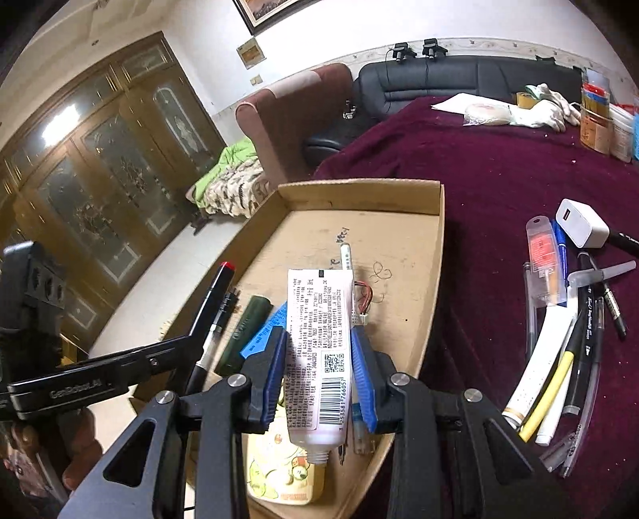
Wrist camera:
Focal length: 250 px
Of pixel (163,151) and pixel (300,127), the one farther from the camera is pixel (163,151).
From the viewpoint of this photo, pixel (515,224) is 19 cm away.
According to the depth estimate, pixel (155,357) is 12 cm from the camera.
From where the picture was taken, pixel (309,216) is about 30 cm away.
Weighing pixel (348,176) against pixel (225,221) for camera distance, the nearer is pixel (348,176).
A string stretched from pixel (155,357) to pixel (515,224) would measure 33 cm.
